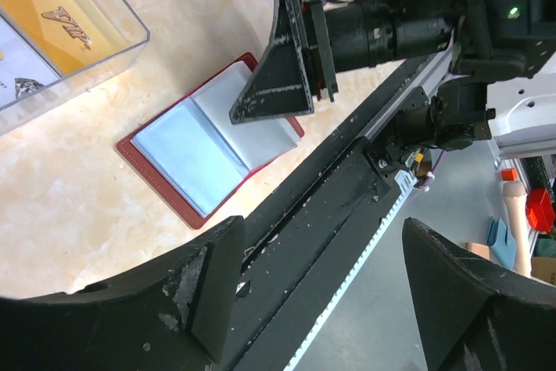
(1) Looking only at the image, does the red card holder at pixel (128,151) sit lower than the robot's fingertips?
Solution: no
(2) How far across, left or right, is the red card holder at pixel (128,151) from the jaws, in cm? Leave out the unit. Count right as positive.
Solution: -17
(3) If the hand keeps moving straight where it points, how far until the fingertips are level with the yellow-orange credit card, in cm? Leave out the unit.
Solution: 17
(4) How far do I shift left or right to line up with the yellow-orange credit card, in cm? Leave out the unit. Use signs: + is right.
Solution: -19
